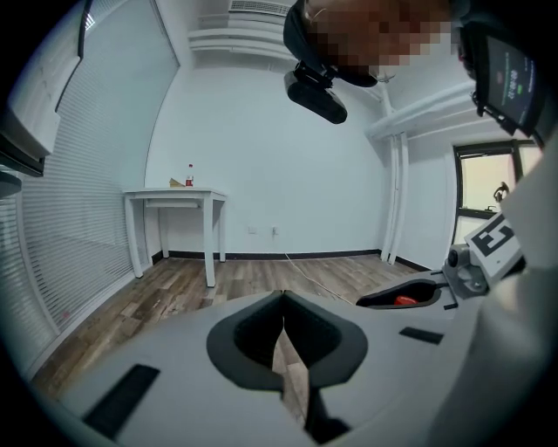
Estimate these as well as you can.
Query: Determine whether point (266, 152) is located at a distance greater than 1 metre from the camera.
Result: yes
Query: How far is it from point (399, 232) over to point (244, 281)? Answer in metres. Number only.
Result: 2.20
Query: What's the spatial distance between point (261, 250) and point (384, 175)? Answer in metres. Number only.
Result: 2.43
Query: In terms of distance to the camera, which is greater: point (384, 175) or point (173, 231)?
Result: point (384, 175)
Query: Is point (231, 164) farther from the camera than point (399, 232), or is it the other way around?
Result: point (399, 232)
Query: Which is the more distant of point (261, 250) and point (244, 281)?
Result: point (261, 250)
